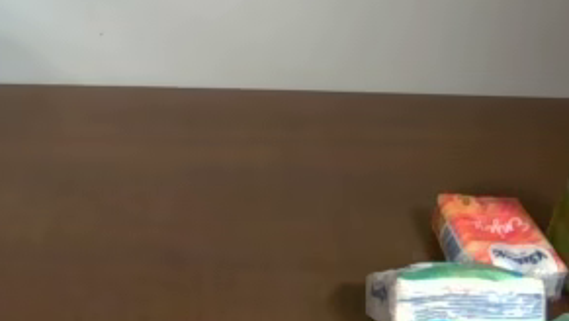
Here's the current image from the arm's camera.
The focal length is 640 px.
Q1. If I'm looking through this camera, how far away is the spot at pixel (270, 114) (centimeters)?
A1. 58.6

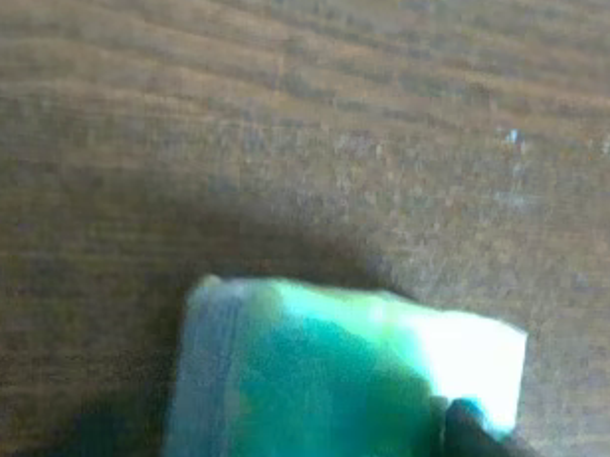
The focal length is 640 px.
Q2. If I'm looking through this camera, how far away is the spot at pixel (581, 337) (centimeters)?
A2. 14.9

